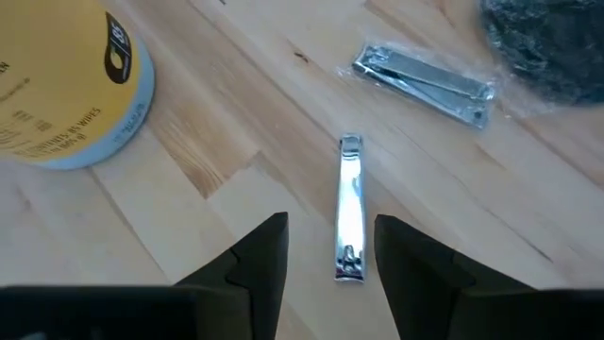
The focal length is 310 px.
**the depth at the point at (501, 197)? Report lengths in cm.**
15.7 centimeters.

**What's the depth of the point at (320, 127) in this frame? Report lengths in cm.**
18.0 centimeters.

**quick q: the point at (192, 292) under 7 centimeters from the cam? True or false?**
True.

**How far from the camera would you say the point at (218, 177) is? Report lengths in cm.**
18.1 centimeters.

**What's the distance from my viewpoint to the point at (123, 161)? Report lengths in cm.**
19.3 centimeters.

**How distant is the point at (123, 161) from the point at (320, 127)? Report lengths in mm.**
126 millimeters.

